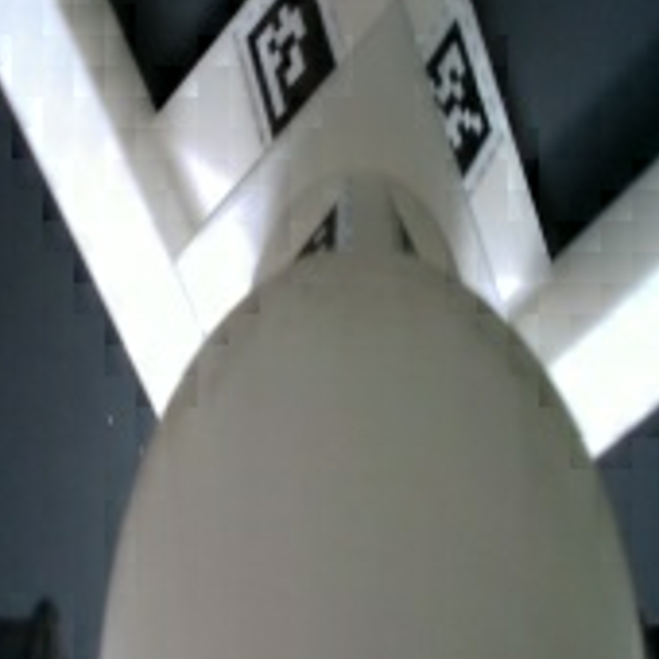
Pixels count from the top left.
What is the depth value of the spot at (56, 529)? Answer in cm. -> Around 21.8 cm
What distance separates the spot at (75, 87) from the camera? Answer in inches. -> Around 6.0 in
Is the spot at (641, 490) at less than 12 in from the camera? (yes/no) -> Yes
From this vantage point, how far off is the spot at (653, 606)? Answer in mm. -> Around 220 mm
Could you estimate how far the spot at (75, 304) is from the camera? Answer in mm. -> Around 199 mm
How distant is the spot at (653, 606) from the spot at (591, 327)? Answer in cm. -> Around 9.0 cm
